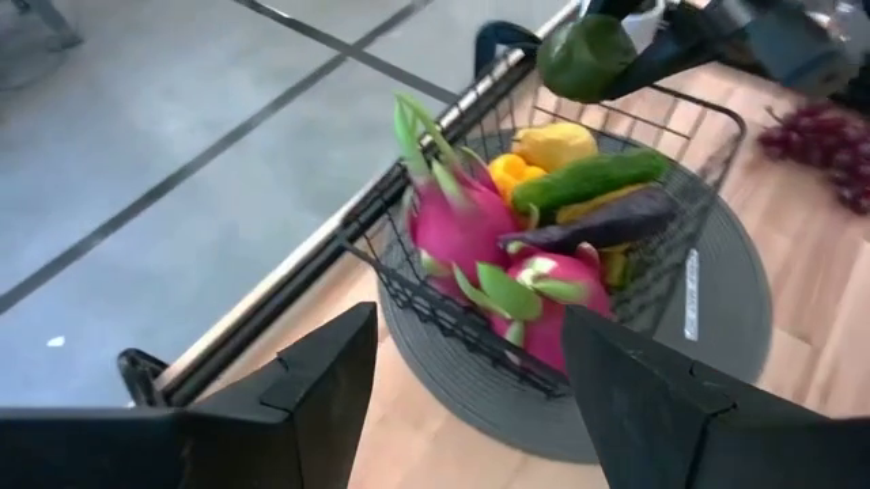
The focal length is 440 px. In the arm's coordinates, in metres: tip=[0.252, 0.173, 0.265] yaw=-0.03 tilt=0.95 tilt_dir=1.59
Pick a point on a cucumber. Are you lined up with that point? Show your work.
Cucumber: at (600, 174)
Where the gripper would land if it went straight down: (475, 477)
Offset right in the image ≈ 0.116 m
Offset up in the image ≈ 0.221 m
Image right, in the arm's axes = (cos(yaw), sin(yaw)) = (cos(-0.03), sin(-0.03)) = (1.000, -0.030)
Image up, in the arm's axes = (-sin(yaw), cos(yaw)) = (0.030, 1.000)
Move = offset right × image right + offset up × image up = 0.116 × (1.000, -0.030) + 0.221 × (0.030, 1.000) = (0.123, 0.218) m
New position = tip + move = (0.252, 0.173) + (0.123, 0.218) = (0.375, 0.391) m
Length of the move = √(0.123² + 0.218²) = 0.250 m
Lined up (within 0.02 m)? 0.250 ≥ 0.02, so no
